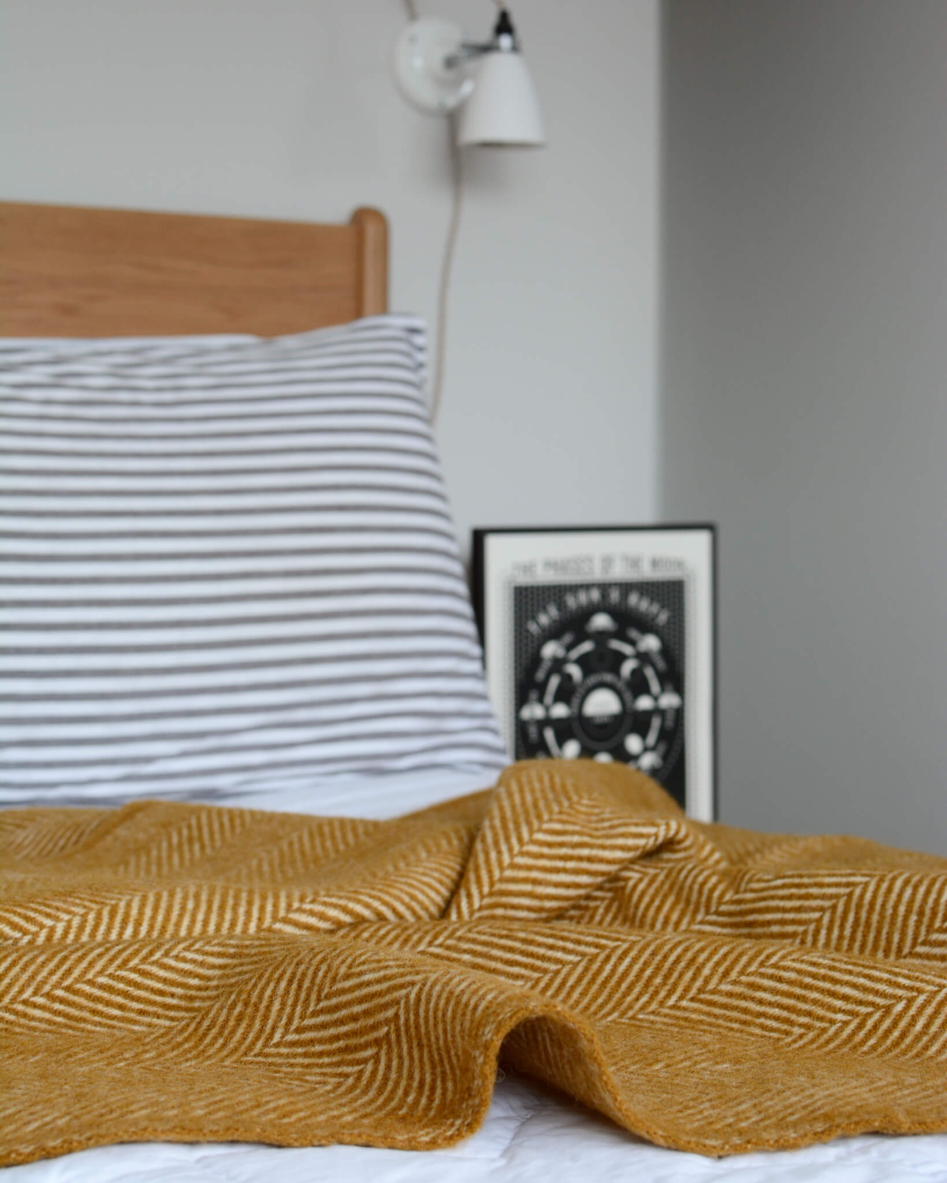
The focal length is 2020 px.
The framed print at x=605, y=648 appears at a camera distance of 2.51m.
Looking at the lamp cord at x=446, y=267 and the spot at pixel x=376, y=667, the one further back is the lamp cord at x=446, y=267.
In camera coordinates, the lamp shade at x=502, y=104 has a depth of 2.45m.
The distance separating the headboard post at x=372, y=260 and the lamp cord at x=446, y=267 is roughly 0.15m.
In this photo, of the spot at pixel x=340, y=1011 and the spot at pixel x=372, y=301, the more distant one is the spot at pixel x=372, y=301.
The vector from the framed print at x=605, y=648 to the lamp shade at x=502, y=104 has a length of 0.68m.
